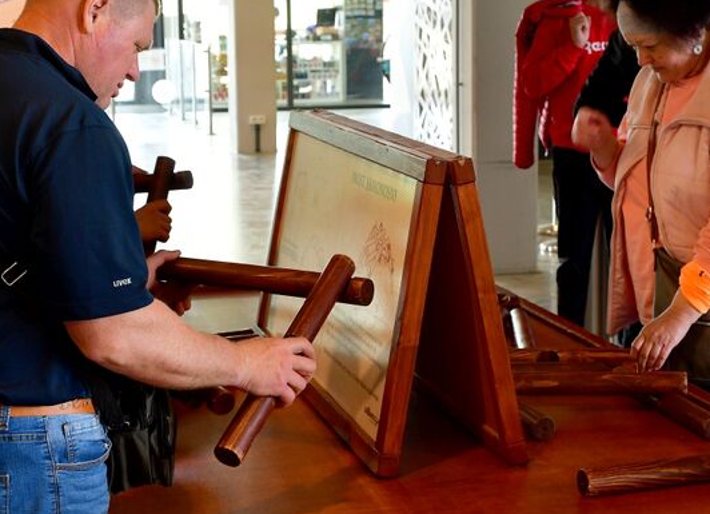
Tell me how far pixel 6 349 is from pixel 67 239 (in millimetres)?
172

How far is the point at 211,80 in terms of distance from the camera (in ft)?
50.0

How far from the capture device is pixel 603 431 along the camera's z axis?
1.90m

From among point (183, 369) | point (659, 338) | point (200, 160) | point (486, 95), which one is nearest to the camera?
point (183, 369)

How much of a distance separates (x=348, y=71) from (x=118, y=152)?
16.6 metres

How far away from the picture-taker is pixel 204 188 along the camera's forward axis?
1070 centimetres

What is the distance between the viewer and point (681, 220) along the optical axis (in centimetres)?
232

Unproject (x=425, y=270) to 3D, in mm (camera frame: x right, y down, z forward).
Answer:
(93, 18, 1677)

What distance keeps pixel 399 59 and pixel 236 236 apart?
1.64 m

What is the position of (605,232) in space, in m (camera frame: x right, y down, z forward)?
(0.85, -0.08, 4.31)

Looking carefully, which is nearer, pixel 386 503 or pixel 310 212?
pixel 386 503

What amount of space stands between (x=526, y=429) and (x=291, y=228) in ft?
2.25

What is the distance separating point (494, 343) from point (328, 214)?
49cm

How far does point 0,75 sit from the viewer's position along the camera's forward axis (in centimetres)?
144

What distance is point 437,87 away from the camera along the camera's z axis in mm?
7283

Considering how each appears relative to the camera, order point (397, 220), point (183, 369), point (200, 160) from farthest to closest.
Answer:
point (200, 160) > point (397, 220) > point (183, 369)

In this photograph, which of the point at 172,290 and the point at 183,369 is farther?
the point at 172,290

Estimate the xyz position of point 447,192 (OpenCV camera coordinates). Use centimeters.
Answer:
(12, -8, 167)

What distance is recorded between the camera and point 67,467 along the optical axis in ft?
4.93

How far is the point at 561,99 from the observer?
5.21 metres

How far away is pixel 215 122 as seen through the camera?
16331mm

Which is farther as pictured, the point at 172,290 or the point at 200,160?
the point at 200,160

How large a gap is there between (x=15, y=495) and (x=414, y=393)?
2.45ft
